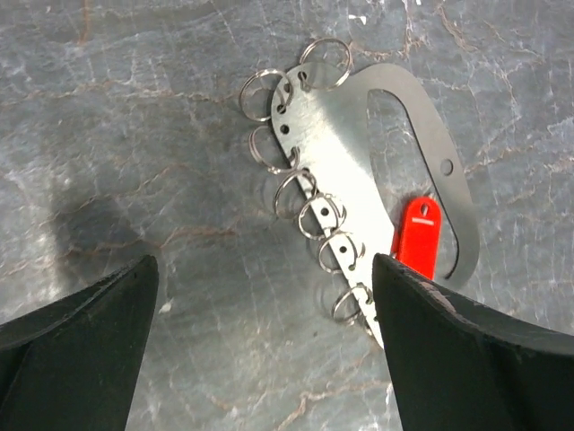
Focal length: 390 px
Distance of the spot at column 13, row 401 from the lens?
~0.063 m
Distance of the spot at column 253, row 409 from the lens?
~0.175 m
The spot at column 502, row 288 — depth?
~0.221 m
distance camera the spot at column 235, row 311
~0.167 m
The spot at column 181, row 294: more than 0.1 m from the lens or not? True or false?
true
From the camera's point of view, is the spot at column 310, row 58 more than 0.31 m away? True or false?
false
